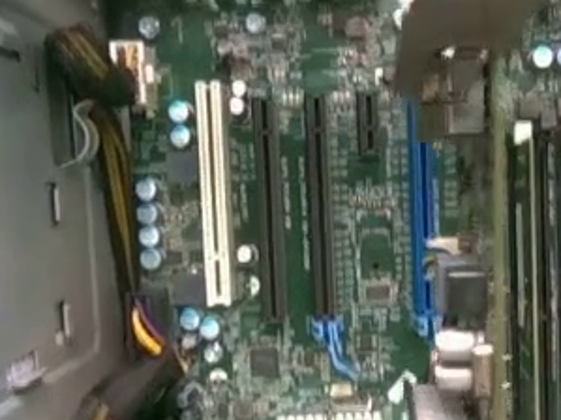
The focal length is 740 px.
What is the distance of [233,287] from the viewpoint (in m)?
0.29

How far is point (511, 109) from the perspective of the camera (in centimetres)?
29.1

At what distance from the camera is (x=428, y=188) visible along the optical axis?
0.960 feet

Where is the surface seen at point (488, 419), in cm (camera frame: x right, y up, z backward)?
(3.7, -3.8, -12.7)

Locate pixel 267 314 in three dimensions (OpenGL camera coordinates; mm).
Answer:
(-4, -42, -298)

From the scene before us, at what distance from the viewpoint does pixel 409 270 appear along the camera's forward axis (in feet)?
0.97

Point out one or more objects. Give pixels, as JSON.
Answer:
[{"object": "gpu", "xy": [500, 306]}]

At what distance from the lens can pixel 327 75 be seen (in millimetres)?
300

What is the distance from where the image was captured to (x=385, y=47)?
29.7 centimetres

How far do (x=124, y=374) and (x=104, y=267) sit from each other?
58mm

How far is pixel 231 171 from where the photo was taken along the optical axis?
0.30m

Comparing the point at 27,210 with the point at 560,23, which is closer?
the point at 27,210

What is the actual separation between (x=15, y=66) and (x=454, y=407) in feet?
0.54

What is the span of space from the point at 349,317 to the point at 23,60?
151 mm

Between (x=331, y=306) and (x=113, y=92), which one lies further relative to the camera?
(x=331, y=306)

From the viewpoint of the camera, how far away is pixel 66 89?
0.869 ft

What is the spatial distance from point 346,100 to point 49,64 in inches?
4.31

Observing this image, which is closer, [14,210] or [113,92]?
[14,210]
